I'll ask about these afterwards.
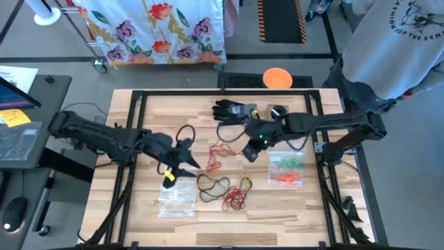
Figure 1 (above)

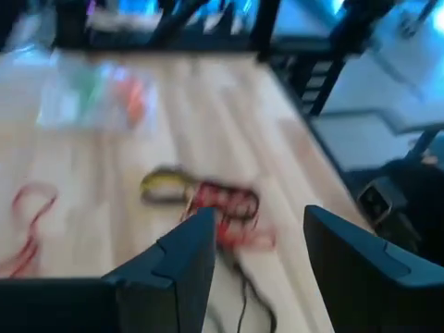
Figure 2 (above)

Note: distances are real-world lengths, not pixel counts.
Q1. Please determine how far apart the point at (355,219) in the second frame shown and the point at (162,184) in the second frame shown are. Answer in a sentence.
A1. It comes to 25.9 centimetres.

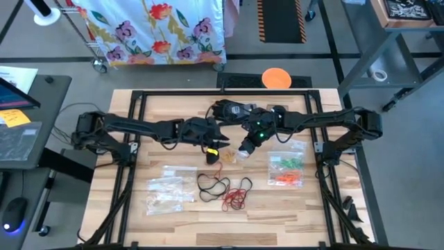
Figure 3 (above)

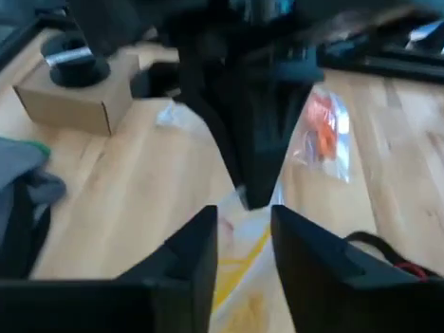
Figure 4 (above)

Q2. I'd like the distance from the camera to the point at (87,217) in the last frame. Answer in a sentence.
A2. The camera is 29.8 centimetres from the point at (87,217) in the last frame.

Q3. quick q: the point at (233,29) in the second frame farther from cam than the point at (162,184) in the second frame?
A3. Yes

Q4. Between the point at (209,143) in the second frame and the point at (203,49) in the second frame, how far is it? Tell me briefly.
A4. About 26.3 centimetres, straight-line.

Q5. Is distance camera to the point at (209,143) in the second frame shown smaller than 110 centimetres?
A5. Yes

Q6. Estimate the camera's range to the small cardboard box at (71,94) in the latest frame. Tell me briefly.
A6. Somewhere near 33.4 centimetres.

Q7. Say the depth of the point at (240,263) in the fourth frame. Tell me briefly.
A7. 28.4 centimetres from the camera.

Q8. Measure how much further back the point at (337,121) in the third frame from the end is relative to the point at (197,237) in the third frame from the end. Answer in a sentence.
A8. The gap is 177.4 centimetres.

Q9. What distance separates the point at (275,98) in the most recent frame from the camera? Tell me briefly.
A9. About 16.1 centimetres from the camera.

